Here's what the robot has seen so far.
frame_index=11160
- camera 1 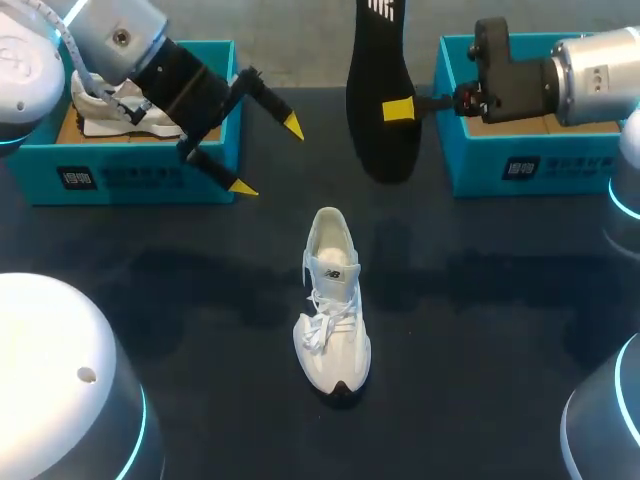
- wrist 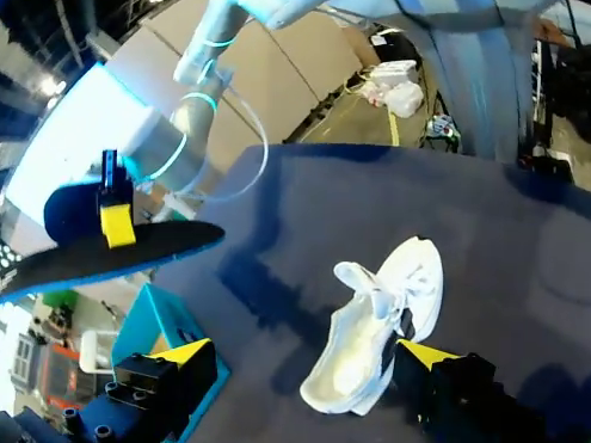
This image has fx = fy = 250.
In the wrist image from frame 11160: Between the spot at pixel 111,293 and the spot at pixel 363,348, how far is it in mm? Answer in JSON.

{"value_mm": 2728}

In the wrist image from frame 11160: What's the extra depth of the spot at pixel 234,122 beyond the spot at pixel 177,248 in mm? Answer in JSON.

{"value_mm": 1978}

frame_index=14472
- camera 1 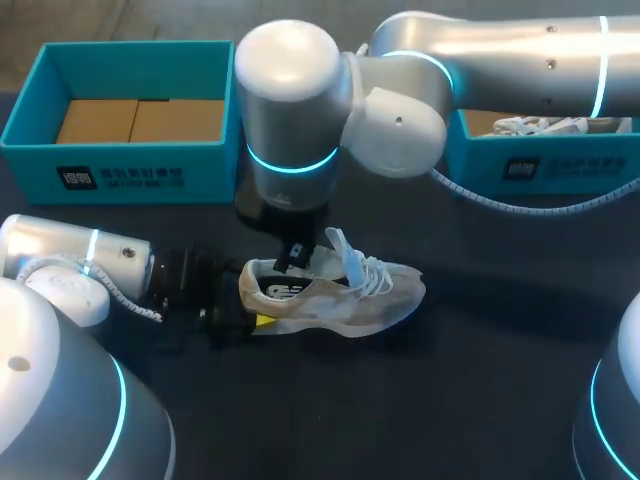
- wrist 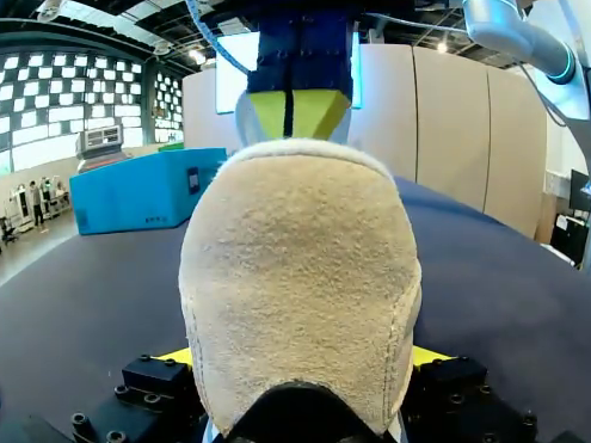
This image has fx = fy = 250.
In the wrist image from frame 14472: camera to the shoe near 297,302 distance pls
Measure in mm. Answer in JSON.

{"value_mm": 53}

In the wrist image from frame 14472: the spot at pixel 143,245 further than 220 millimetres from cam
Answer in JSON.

{"value": true}

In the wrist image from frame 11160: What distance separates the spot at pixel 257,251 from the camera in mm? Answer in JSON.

{"value_mm": 639}

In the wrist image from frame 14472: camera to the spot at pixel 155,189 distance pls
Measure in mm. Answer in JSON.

{"value_mm": 407}

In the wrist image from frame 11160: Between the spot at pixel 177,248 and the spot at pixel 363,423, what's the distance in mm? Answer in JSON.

{"value_mm": 351}

